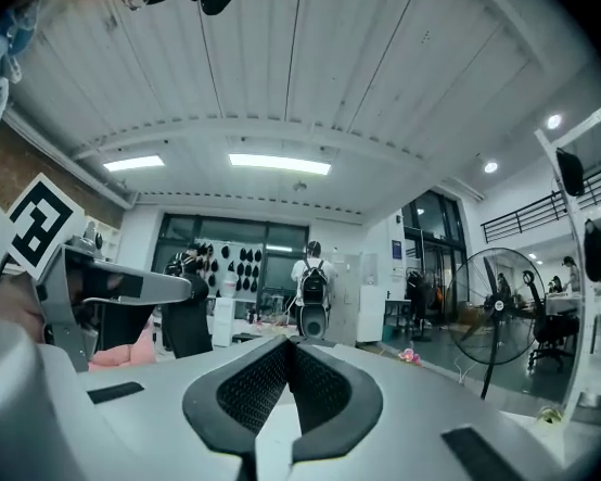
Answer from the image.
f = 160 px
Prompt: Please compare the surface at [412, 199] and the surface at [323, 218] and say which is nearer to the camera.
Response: The surface at [412, 199].

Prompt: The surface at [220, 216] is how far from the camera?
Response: Around 3.51 metres.

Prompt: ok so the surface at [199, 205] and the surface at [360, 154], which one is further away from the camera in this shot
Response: The surface at [199, 205].

